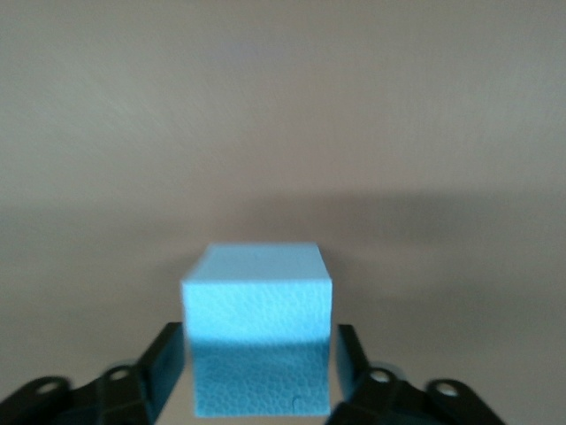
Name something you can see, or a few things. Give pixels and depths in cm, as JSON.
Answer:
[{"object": "block", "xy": [256, 346], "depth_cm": 13.6}]

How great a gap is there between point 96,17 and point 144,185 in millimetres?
90

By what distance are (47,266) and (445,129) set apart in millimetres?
240

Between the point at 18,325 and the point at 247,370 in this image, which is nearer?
the point at 247,370

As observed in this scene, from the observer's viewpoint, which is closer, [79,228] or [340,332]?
[340,332]

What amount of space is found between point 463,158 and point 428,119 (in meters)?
0.030

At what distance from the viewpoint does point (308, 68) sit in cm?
18.3

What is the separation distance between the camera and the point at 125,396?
0.101 meters

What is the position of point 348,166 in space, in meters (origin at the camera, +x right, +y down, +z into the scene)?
(0.035, -0.027, 0.191)

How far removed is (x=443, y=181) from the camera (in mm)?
194

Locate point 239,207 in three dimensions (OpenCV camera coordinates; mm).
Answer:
(-26, -4, 194)

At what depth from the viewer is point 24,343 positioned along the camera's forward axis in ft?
0.669

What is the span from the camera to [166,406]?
0.696ft

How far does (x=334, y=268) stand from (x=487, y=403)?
0.443 feet

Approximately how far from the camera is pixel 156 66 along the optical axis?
0.595 feet

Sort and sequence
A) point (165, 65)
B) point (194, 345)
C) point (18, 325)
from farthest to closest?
1. point (18, 325)
2. point (165, 65)
3. point (194, 345)

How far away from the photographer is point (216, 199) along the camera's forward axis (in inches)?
7.59

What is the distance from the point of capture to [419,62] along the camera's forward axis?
184 millimetres
